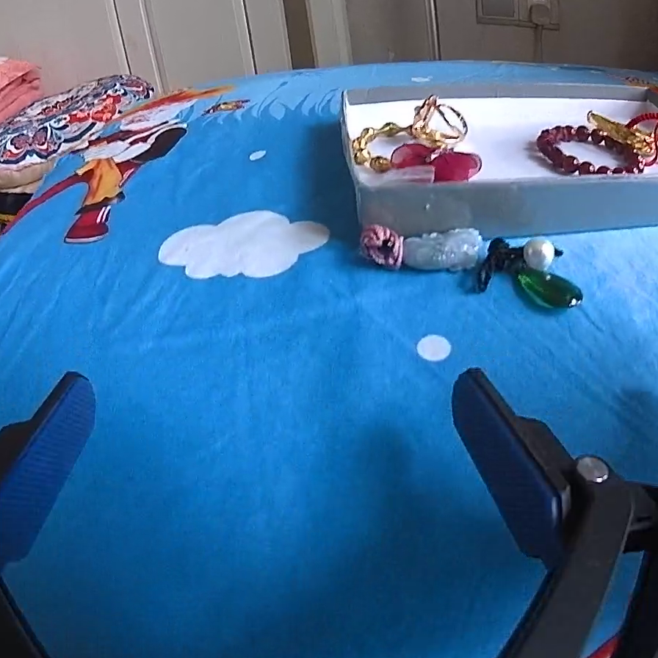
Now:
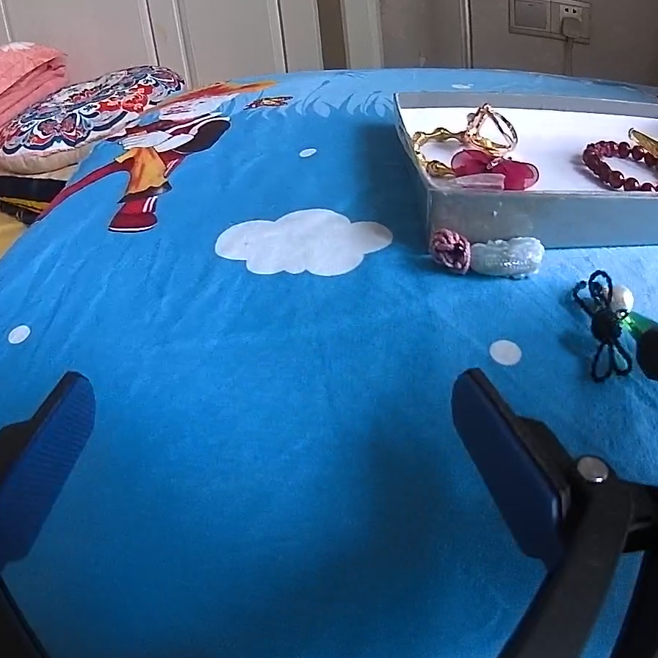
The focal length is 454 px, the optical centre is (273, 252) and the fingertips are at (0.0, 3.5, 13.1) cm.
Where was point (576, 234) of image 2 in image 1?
[520, 223]
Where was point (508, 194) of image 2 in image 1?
[441, 186]
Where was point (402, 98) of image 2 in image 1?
[351, 96]
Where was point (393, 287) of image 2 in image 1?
[322, 286]
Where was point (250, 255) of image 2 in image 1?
[190, 260]
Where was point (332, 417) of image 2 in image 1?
[250, 416]
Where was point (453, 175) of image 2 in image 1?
[393, 169]
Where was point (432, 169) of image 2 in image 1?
[376, 164]
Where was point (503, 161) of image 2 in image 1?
[444, 153]
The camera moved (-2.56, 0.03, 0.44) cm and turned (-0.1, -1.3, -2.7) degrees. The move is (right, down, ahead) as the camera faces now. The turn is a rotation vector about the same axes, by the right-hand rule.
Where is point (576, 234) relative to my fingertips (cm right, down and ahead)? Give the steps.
Same point in image 1: (520, 223)
Lens distortion: too large to triangulate
Estimated depth ≈ 18.3 cm
Right of the camera ≈ 14.5 cm
Down from the camera ≈ -0.8 cm
Offset = (right, down, depth) - fingertips = (14.5, -0.8, 18.3) - (0.0, 3.5, 13.1) = (14.5, -4.3, 5.2) cm
If I closed now, would that point be between the fingertips? no
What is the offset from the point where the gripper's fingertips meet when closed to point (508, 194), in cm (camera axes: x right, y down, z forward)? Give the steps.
Same point in image 1: (441, 186)
Lens distortion: too large to triangulate
Estimated depth ≈ 17.8 cm
Right of the camera ≈ 10.2 cm
Down from the camera ≈ -2.5 cm
Offset = (right, down, depth) - fingertips = (10.2, -2.5, 17.8) - (0.0, 3.5, 13.1) = (10.2, -6.0, 4.7) cm
If I closed now, would that point be between the fingertips? no
